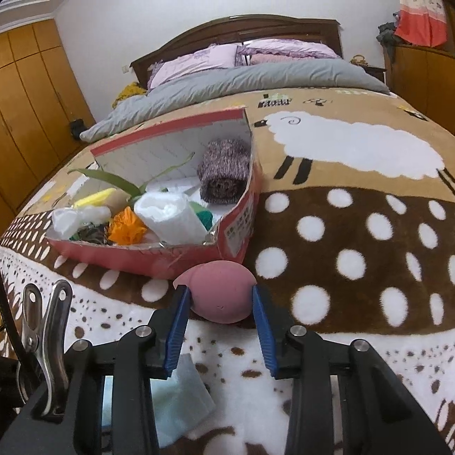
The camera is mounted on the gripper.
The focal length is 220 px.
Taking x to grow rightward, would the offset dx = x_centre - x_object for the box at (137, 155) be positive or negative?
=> positive
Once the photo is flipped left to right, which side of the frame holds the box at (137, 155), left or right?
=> right
